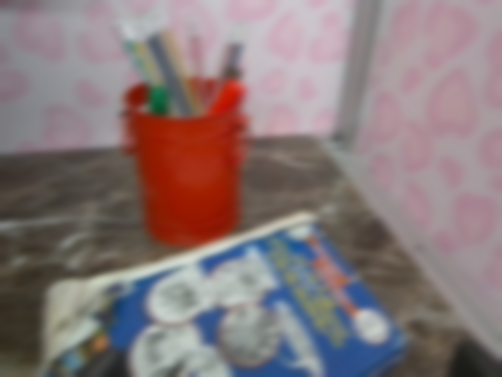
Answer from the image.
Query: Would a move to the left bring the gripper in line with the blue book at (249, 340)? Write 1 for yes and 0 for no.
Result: 1
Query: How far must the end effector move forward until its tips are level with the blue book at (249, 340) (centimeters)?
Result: 7.6
